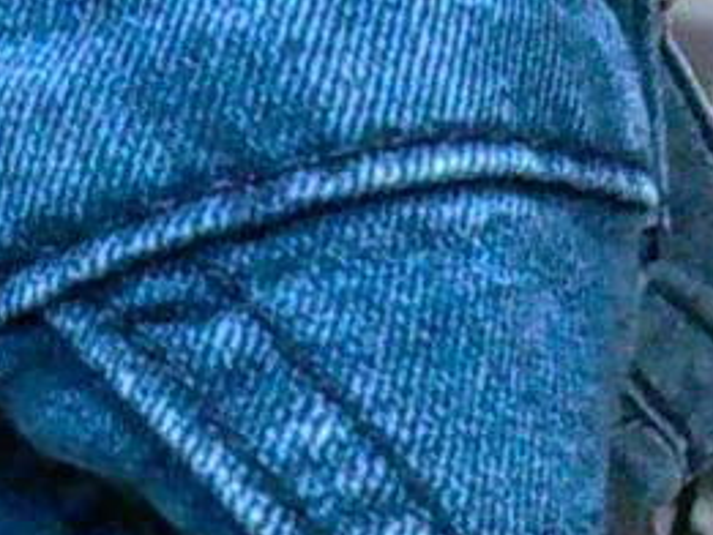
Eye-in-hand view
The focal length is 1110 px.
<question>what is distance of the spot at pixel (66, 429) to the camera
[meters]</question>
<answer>Maybe 0.068 m.</answer>
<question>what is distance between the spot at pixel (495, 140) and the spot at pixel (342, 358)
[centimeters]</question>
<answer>Somewhere around 1.9 cm.</answer>
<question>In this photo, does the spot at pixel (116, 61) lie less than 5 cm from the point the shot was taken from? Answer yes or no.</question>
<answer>No</answer>
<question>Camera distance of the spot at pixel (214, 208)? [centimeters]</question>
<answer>I'd estimate 6.8 cm.</answer>
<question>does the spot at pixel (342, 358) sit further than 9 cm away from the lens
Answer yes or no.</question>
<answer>No</answer>
